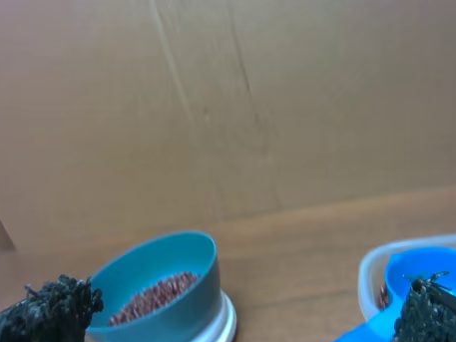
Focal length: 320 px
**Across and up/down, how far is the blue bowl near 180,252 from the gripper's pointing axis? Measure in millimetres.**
96 millimeters to the left, 203 millimeters down

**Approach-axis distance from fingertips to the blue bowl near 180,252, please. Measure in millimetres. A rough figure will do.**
285 millimeters

